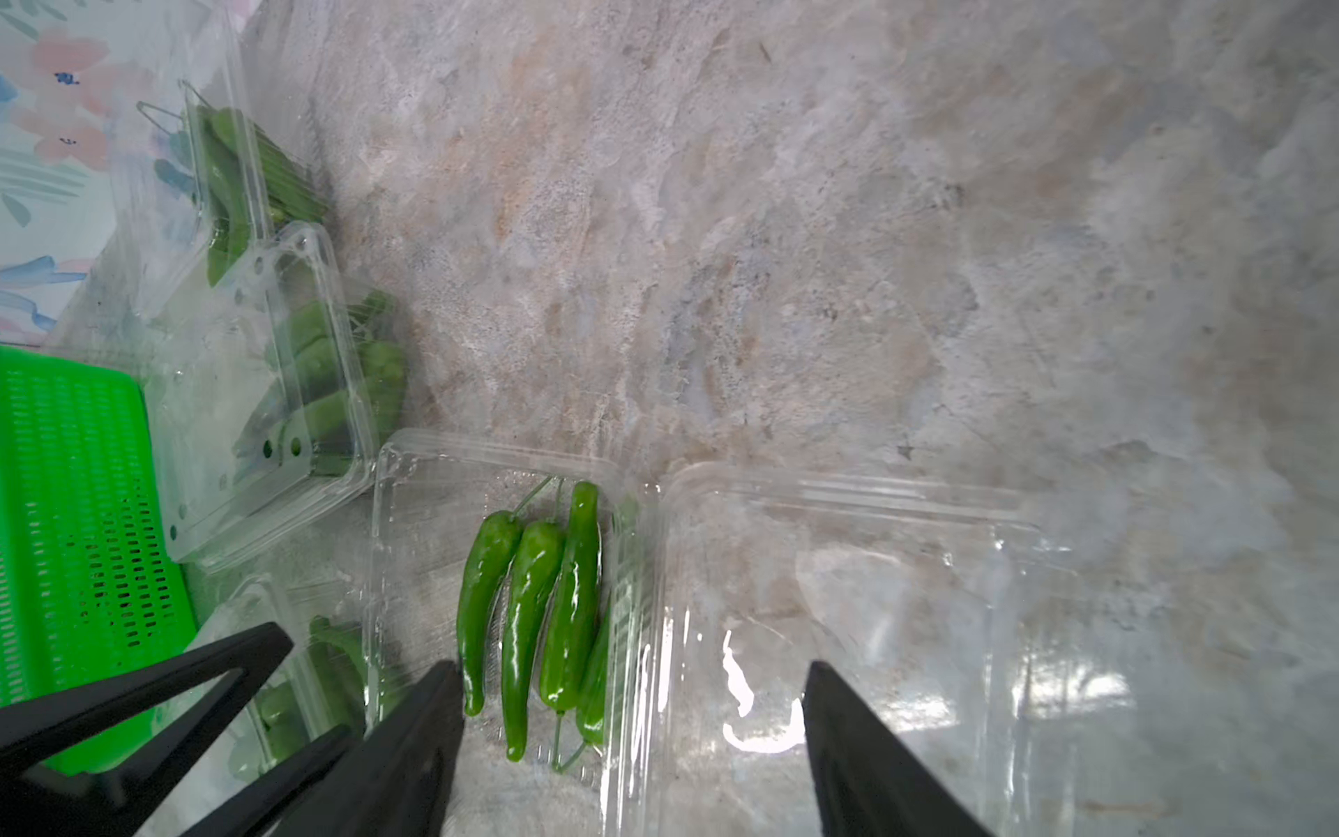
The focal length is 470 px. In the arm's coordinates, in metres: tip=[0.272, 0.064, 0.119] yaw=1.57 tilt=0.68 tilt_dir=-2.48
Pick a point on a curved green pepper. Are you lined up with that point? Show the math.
Curved green pepper: pixel (569, 640)
Spot straight below the gripper: (761, 566)
Error right in the picture ≈ -0.081 m
Error up in the picture ≈ -0.035 m
Picture right, in the arm's axes = (cos(yaw), sin(yaw)) = (cos(1.57), sin(1.57)) = (0.001, 1.000)
Picture up, in the arm's axes = (-sin(yaw), cos(yaw)) = (-1.000, 0.001)
Move = error right * picture right + error up * picture up = -0.081 * (0.001, 1.000) + (-0.035) * (-1.000, 0.001) = (0.035, -0.081) m
New position = tip + move = (0.272, 0.064) + (0.035, -0.081) = (0.307, -0.017) m
Length of the move = sqrt(0.035^2 + (-0.081)^2) = 0.088 m
Lined up (within 0.02 m)? 0.088 >= 0.02, so no
